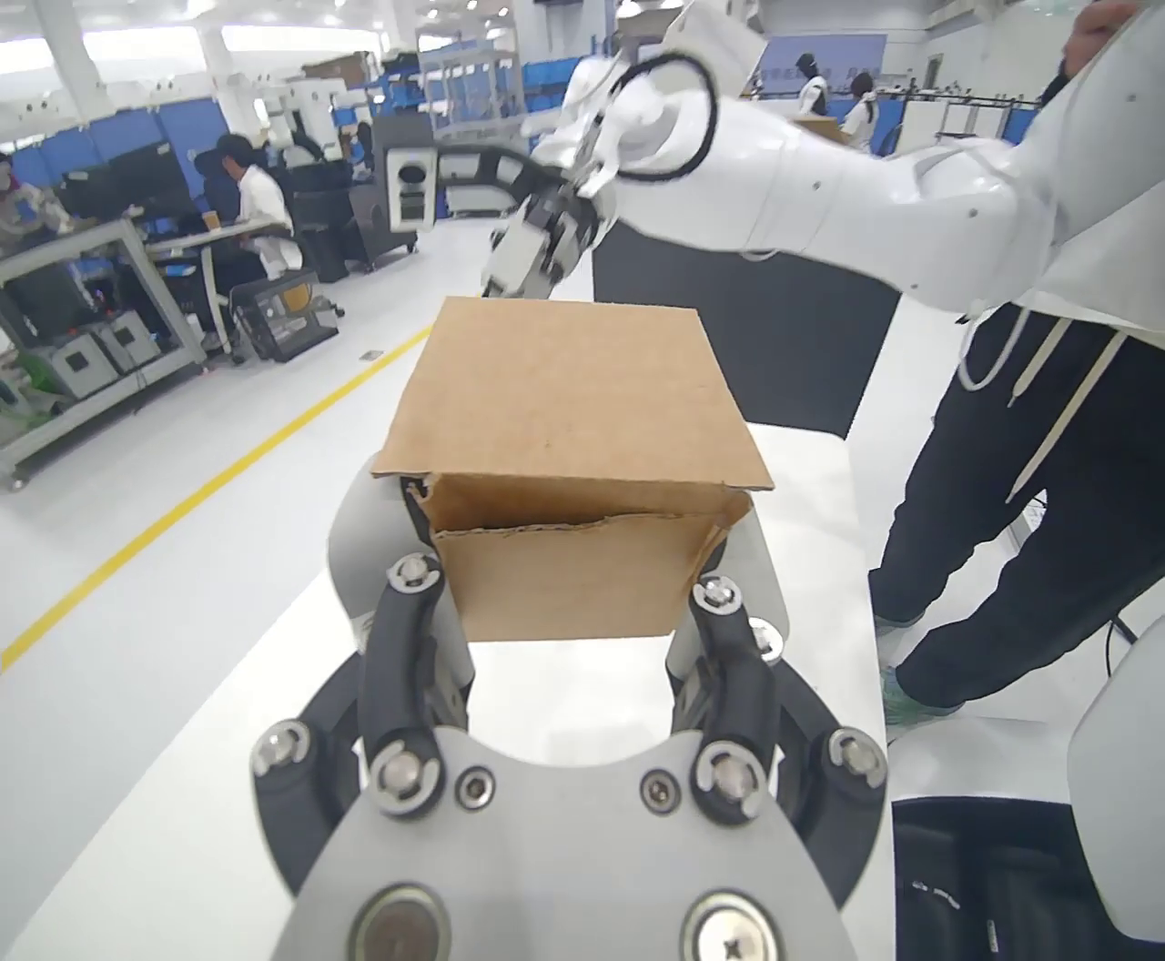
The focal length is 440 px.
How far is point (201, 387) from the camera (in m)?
2.55
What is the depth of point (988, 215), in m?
0.27
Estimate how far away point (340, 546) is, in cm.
8.9
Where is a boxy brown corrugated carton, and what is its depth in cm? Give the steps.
Location: (584, 449)
Edges: (373, 469), (765, 469)
Apparent span = 765 - 373 = 392 px
True span ≈ 8.6 cm
Distance = focal length * true span / apparent span = 440 * 8.6 / 392 = 9.7 cm
